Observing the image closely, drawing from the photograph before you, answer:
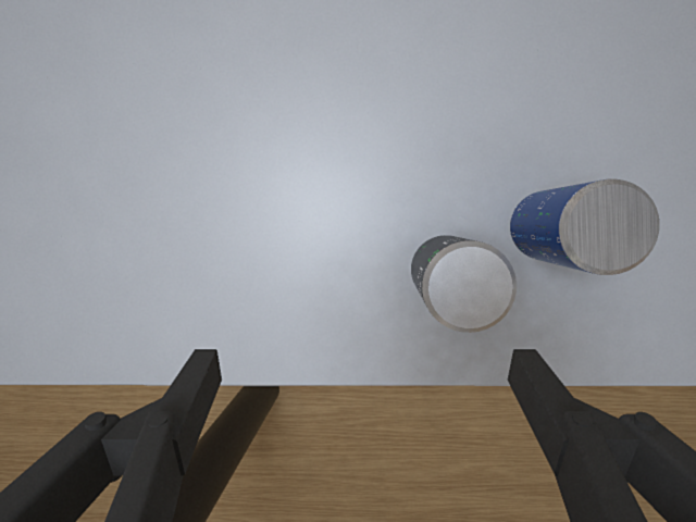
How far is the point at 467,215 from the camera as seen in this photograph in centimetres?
41.6

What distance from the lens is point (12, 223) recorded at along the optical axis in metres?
0.451

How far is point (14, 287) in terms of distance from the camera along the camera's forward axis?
458mm

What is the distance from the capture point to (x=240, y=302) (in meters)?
0.441

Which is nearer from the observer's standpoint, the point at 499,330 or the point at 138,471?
the point at 138,471

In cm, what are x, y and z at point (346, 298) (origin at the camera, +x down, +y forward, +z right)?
(3.8, 43.2, -0.2)

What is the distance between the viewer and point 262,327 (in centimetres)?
44.2

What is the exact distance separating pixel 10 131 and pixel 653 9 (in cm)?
63.2

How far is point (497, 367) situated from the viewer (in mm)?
428

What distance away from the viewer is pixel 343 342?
0.437 m

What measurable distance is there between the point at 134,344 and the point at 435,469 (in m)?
0.929

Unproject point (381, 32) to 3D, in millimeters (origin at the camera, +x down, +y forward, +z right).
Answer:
(-216, 406, 31)

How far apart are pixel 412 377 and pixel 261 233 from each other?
212mm

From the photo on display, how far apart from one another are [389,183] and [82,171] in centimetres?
31.5

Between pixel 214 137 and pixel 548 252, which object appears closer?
pixel 548 252

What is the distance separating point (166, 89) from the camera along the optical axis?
1.397 feet

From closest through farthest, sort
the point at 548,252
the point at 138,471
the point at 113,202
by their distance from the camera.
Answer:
1. the point at 138,471
2. the point at 548,252
3. the point at 113,202

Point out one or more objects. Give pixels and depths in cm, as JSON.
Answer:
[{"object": "can", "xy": [463, 282], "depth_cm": 30.1}]
